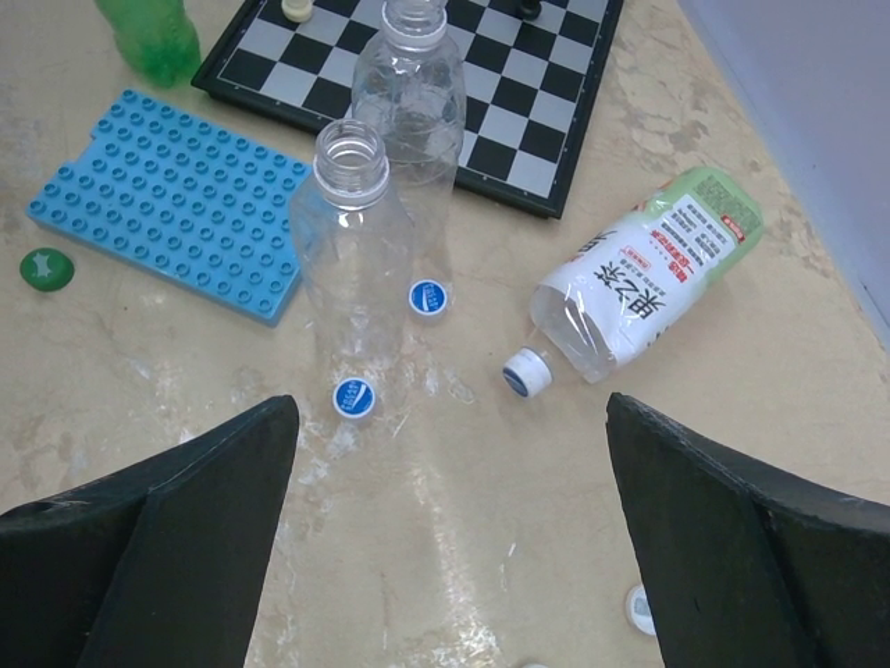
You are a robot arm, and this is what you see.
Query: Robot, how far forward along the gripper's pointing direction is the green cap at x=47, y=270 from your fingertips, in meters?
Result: Still 0.194 meters.
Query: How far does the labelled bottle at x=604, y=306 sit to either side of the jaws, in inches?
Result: About 3.9 inches to the right.
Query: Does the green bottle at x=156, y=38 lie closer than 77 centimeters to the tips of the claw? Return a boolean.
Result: True
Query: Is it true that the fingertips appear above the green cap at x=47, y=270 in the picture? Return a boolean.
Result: False.
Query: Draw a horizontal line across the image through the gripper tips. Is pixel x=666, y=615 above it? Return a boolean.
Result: False.
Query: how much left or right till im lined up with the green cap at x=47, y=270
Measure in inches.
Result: Maybe 11.0 inches to the left.
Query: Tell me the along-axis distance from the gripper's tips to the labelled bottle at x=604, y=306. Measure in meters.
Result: I'd say 0.168 meters.
